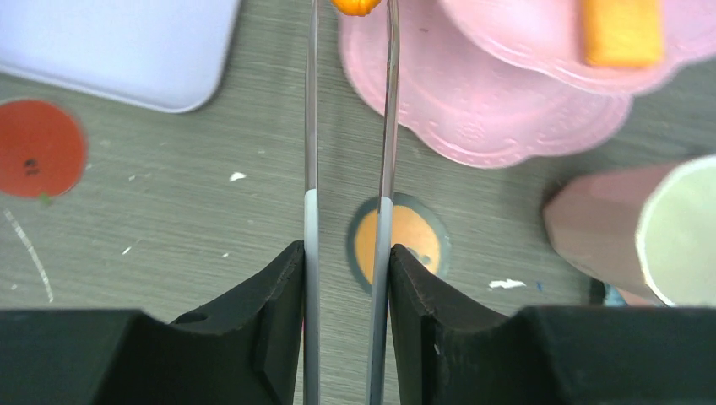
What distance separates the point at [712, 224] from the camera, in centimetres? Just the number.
21.6
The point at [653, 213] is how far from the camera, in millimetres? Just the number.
252
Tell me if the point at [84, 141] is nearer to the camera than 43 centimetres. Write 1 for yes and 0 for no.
1
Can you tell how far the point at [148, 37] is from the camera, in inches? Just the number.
10.9
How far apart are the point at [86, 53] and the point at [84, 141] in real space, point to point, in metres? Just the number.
0.067
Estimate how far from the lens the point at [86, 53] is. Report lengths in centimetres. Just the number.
27.8
